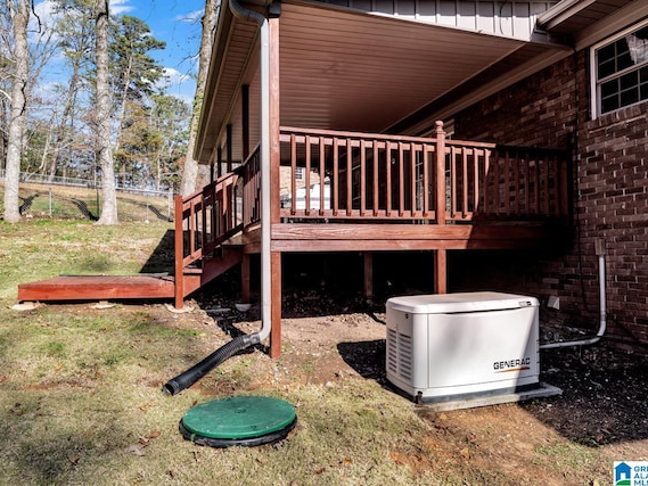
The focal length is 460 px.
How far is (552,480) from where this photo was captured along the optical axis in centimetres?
262

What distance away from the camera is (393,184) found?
409 inches

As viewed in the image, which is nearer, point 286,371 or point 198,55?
point 286,371

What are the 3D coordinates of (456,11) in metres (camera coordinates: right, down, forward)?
(1.43, -2.51, 4.99)

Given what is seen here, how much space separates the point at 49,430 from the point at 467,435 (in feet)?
9.15

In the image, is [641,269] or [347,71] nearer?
[641,269]

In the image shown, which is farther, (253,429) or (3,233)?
(3,233)

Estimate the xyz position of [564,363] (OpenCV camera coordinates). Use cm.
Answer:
(244, 123, 470)

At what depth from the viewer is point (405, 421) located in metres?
3.30

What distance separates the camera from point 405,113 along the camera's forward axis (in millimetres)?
8743

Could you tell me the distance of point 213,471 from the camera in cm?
255

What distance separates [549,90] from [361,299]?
3960mm

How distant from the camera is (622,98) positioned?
5.14 metres

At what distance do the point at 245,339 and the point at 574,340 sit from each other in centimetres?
349

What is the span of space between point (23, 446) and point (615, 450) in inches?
147

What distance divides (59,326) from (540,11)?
21.6 feet

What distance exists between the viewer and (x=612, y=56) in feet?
17.2

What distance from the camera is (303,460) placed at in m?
2.72

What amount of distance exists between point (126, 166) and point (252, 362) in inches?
1410

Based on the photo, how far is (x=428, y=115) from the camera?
8.68 meters

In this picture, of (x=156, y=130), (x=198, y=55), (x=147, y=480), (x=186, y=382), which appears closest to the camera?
(x=147, y=480)

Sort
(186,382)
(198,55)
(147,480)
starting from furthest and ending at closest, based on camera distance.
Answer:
1. (198,55)
2. (186,382)
3. (147,480)

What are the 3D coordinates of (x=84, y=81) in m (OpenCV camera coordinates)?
(-13.89, -9.39, 26.13)
